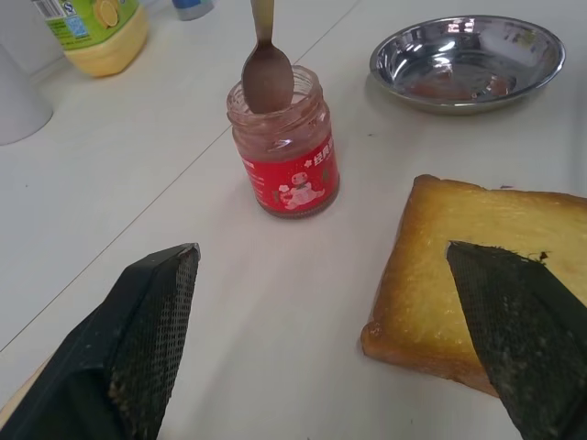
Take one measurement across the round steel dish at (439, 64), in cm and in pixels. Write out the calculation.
Actual size ≈ 13.9 cm
Opposite edges: (370, 64), (563, 64)
Size in the image = 563 − 370 = 193 px
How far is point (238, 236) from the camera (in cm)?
24.1
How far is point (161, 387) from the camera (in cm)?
7.4
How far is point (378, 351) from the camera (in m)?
0.154
